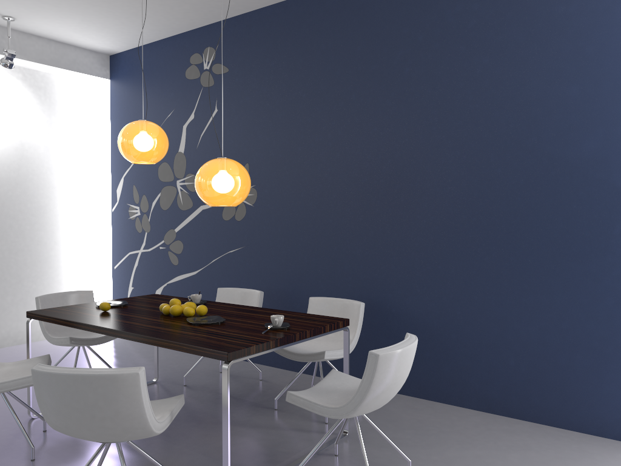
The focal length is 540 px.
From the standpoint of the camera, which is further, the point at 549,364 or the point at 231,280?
the point at 231,280

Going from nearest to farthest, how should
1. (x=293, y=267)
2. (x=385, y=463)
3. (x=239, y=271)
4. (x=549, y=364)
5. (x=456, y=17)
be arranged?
(x=385, y=463), (x=549, y=364), (x=456, y=17), (x=293, y=267), (x=239, y=271)

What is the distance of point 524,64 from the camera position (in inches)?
149

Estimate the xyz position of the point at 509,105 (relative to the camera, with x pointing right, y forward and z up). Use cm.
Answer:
(143, 386, 91)

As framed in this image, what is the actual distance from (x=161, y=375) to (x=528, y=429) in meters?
3.16

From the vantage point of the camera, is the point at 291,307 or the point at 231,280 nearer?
the point at 291,307

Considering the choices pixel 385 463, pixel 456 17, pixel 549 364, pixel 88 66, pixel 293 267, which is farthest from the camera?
pixel 88 66

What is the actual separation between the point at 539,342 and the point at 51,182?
18.4ft

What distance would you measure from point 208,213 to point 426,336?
106 inches

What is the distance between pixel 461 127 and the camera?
160 inches

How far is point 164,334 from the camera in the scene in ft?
10.2

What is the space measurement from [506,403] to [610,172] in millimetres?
1769

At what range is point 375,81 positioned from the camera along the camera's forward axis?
177 inches

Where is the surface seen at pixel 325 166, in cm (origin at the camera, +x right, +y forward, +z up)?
(13, 483, 60)

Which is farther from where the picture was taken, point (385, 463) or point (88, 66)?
point (88, 66)

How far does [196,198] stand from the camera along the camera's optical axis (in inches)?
231

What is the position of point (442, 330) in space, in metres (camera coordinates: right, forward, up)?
(1.03, 4.20, -0.76)

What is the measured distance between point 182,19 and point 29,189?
270 cm

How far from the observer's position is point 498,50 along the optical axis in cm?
390

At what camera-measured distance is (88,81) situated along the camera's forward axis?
270 inches

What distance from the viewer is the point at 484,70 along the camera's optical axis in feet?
13.0

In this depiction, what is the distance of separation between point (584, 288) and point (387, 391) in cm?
175

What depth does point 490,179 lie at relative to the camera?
3949 millimetres
